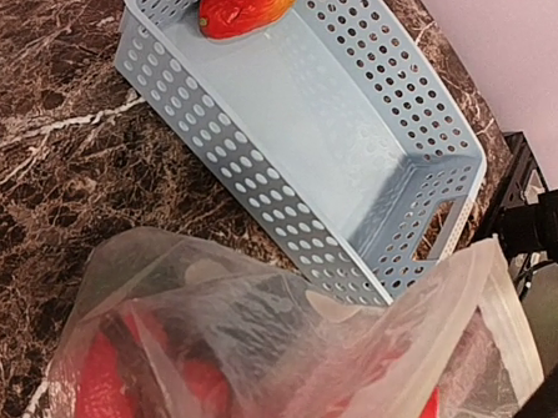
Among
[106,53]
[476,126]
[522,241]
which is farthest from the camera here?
[476,126]

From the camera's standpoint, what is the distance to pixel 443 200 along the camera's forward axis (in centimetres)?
37.9

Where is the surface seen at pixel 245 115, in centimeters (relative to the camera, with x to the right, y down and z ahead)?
(-2.7, -7.6, 34.3)

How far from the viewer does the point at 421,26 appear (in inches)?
20.96

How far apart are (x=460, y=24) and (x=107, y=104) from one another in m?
0.569

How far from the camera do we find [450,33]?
0.627 metres

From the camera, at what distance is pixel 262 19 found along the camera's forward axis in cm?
33.2

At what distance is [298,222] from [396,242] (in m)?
0.130

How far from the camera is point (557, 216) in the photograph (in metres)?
0.427

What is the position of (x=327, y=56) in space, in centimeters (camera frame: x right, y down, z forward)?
(5.0, -15.1, 40.8)

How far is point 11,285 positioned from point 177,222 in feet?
0.406

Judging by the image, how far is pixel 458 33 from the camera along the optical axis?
2.029 feet

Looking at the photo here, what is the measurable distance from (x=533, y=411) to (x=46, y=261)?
0.266 metres

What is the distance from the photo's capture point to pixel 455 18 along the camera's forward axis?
1.986 ft

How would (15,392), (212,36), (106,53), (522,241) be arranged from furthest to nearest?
(522,241)
(212,36)
(106,53)
(15,392)

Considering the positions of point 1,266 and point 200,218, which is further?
point 200,218

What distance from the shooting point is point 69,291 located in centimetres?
24.8

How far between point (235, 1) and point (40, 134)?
0.587ft

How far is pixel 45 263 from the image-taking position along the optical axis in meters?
0.243

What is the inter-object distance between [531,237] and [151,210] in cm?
44.9

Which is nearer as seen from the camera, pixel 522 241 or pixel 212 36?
pixel 212 36

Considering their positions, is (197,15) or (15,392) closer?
(15,392)

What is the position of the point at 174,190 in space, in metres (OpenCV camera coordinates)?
(-0.075, -0.014, 0.301)
